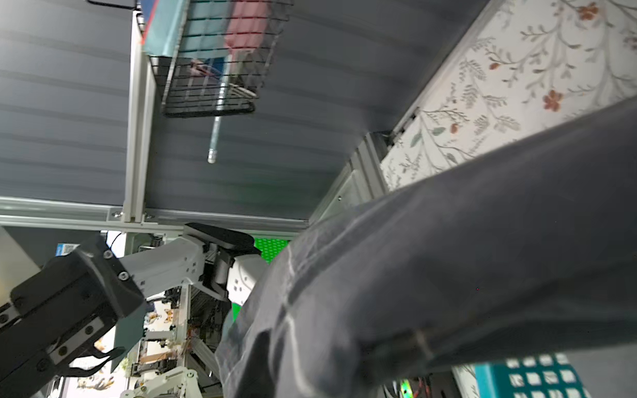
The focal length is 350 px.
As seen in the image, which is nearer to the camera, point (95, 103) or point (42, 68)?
point (42, 68)

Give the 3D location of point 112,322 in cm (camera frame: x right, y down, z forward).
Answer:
(-16.8, 9.2, 28.6)

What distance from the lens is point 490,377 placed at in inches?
10.45

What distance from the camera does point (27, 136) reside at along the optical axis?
469 mm

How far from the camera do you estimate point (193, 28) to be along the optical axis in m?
0.21

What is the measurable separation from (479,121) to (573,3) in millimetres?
136

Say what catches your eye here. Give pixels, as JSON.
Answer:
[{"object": "pillowcase", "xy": [512, 267]}]

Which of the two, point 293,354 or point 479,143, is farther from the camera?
point 479,143

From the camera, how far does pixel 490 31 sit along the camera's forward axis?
403 mm

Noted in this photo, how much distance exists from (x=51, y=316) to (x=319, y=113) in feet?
1.34

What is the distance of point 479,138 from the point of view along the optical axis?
41.7cm

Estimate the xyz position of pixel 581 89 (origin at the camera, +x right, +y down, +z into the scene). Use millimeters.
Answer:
(235, -93, 319)

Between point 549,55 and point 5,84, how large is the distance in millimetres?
628

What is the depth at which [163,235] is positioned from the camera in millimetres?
651

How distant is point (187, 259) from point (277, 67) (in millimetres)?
300

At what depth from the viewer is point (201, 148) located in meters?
0.55

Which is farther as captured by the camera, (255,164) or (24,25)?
(255,164)

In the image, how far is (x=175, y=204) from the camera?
2.138 feet
